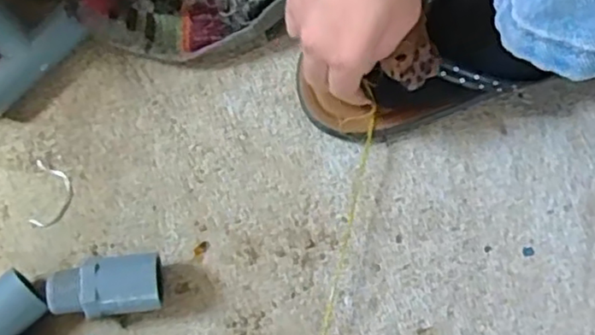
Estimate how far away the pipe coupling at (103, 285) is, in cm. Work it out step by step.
Opposite edges: (44, 294), (161, 280)
Physical size ≈ 7.0 cm
Apparent size = √((161 - 44)² + (294 - 280)²) = 118 px
Focal length ≈ 640 px
Distance from the camera = focal length × physical size / apparent size = 640 × 7.0 / 118 = 38.0 cm
